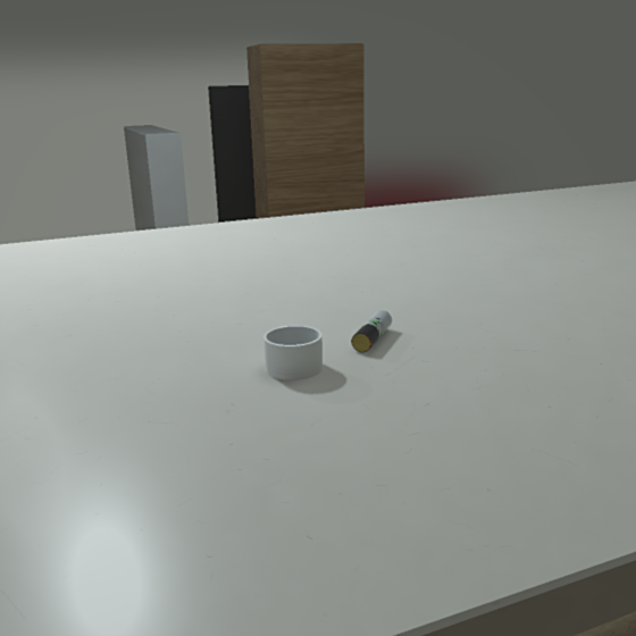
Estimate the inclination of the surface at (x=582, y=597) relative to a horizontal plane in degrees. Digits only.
90
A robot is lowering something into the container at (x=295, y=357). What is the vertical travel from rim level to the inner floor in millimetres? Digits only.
17
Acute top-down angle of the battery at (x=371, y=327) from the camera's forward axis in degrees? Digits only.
23
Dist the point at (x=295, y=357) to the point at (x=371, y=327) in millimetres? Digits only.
73
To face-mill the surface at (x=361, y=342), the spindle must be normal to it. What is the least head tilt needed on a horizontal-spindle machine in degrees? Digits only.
0
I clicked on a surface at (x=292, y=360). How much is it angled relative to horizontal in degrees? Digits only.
90
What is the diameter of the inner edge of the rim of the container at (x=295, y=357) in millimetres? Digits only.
34
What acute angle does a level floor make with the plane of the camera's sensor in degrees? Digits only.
71
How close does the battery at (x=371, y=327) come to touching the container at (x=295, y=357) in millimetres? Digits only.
28
